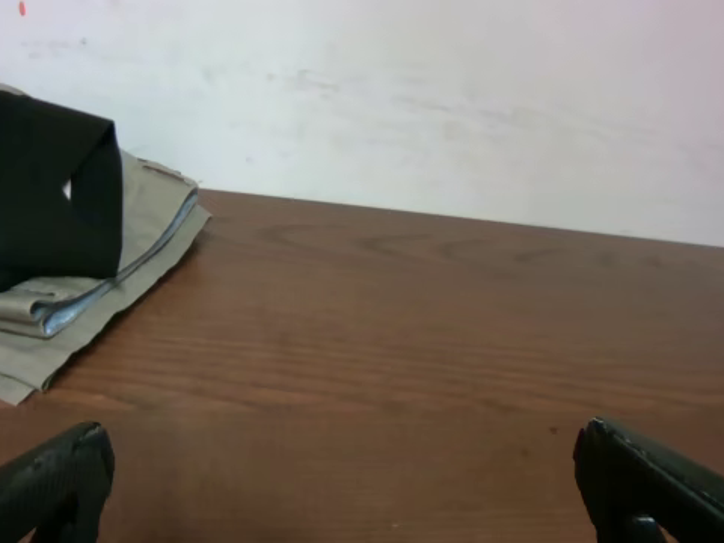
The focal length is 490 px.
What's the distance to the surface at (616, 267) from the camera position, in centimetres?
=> Close to 64.1 centimetres.
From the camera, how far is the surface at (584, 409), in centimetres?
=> About 38.9 centimetres from the camera.
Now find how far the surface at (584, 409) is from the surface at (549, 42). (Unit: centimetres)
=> Roughly 41.6 centimetres in a straight line.
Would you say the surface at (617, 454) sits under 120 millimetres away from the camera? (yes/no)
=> Yes.
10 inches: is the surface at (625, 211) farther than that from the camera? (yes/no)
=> Yes.
